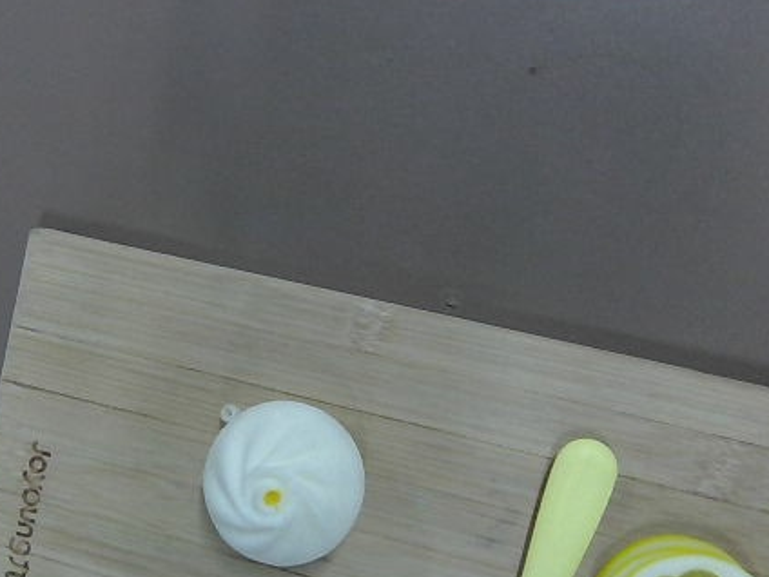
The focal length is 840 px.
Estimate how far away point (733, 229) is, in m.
0.311
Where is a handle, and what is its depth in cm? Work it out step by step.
Position in the image: (584, 470)
Edge pixels: (528, 551), (578, 567)
Size in pixels = √((578 − 528)² + (567 − 551)²) = 52 px
Actual size ≈ 1.8 cm
Distance from the camera = focal length × actual size / size in pixels = 840 × 1.8 / 52 = 29.1 cm
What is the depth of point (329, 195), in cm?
33.6
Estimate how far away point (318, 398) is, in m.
0.321
